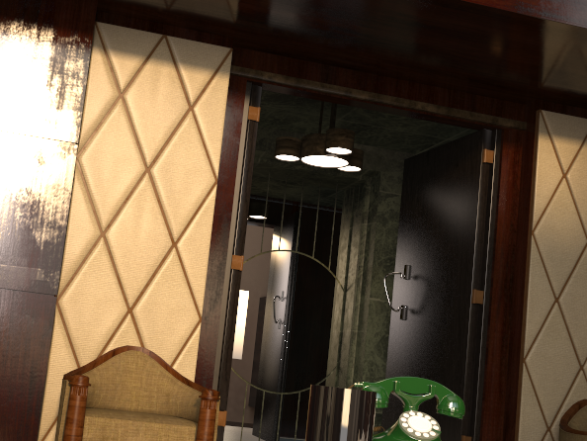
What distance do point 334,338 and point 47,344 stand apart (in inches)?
110

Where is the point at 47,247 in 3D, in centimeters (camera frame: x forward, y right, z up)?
(334, -95, -10)

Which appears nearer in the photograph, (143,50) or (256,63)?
(143,50)

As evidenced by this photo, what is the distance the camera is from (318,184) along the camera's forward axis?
5907 mm

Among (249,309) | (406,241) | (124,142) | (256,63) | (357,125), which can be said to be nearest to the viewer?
(124,142)

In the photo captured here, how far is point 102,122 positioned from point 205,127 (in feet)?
1.42

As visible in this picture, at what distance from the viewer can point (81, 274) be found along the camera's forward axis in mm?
3459

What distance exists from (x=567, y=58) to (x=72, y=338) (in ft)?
7.66

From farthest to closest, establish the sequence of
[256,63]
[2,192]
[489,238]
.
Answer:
1. [489,238]
2. [256,63]
3. [2,192]

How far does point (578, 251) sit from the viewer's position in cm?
419

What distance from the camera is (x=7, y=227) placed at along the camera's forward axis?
3.30 meters

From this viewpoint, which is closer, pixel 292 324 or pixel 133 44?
pixel 133 44

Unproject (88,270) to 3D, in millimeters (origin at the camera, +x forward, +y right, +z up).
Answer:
(3470, -824, -200)

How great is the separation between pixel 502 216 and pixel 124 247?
183 centimetres

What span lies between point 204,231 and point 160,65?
2.38ft

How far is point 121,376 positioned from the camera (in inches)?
130

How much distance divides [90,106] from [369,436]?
104 inches

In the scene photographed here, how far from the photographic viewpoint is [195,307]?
3590mm

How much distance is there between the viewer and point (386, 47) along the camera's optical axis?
381 centimetres

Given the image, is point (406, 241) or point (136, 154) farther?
point (406, 241)

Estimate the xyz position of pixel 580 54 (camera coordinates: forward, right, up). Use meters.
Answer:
(3.71, 1.17, 0.67)

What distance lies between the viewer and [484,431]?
406cm

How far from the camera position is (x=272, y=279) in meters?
5.71
